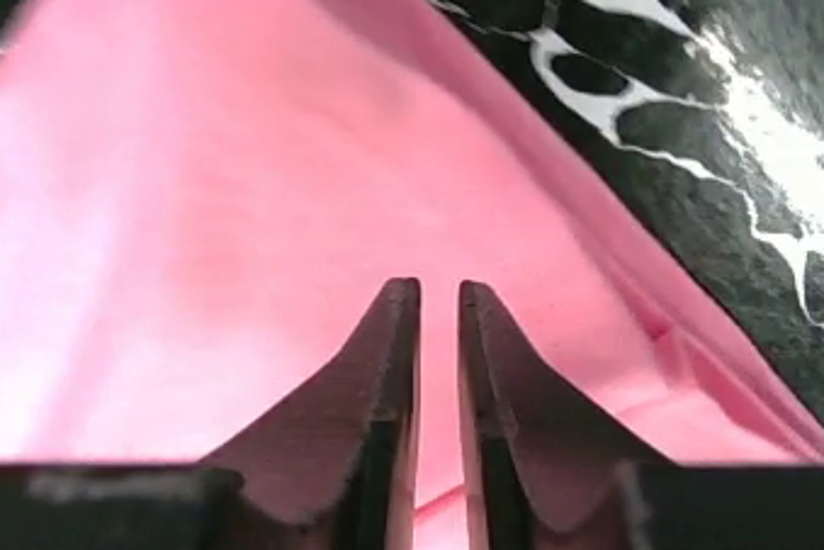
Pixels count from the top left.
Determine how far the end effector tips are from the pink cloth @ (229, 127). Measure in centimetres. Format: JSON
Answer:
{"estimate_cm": 5.2}
